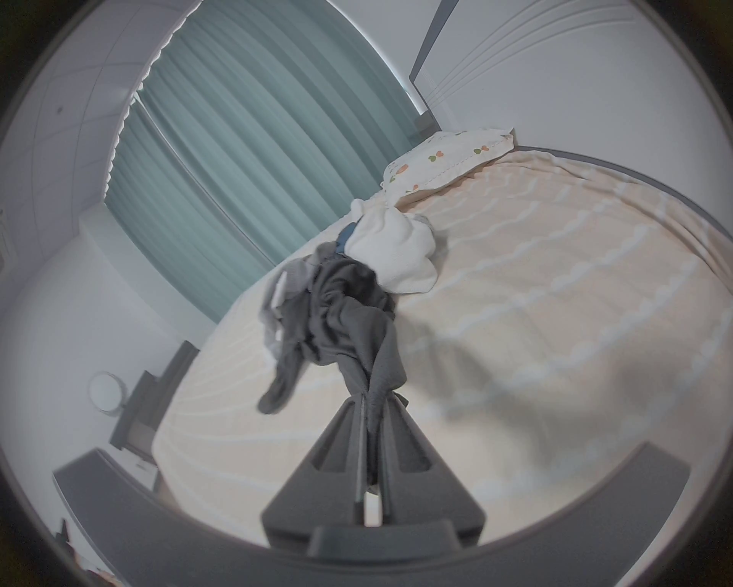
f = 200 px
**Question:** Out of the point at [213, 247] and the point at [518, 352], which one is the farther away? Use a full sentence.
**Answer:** Seen from the camera, of the point at [213, 247] and the point at [518, 352] the further one is the point at [213, 247].

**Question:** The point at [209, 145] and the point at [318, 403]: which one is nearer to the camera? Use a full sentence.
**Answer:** The nearer to the camera, of the point at [209, 145] and the point at [318, 403], is the point at [318, 403].

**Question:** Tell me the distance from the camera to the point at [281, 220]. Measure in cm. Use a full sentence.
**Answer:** By my estimate, the point at [281, 220] is 155.5 centimetres from the camera.

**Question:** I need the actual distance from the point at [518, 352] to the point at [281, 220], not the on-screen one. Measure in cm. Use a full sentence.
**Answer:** The real-world distance between the point at [518, 352] and the point at [281, 220] is approximately 178.1 centimetres.

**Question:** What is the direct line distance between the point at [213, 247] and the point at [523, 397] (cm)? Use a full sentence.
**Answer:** In the real scene, the point at [213, 247] and the point at [523, 397] are separated by 242.0 centimetres, point to point.

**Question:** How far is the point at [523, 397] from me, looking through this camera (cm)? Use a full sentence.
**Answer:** The distance from the camera to the point at [523, 397] is 12.0 centimetres.

